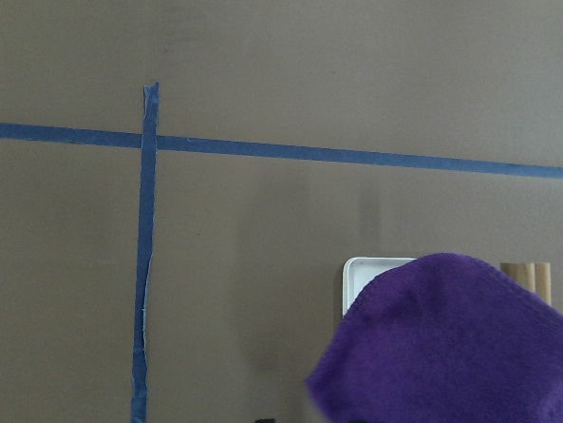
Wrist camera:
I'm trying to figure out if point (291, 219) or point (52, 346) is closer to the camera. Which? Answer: point (52, 346)
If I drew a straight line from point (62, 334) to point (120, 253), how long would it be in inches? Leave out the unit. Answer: 2.3
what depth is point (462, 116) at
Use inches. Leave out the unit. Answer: 14.5
